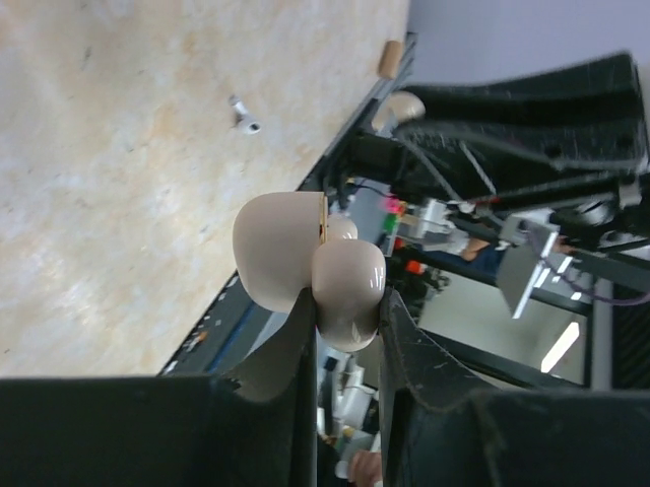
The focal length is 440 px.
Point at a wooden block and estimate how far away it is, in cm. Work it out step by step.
Position in the image: (391, 56)
Edge pixels: (386, 78), (395, 41)
Size in the image = √((395 − 386)² + (78 − 41)²) = 38 px
Physical size ≈ 5.7 cm
Depth = focal length × physical size ÷ size in the image = 440 × 5.7 ÷ 38 = 66.0 cm
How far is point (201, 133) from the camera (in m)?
0.295
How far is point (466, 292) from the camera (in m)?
5.570
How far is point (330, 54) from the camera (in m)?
0.460
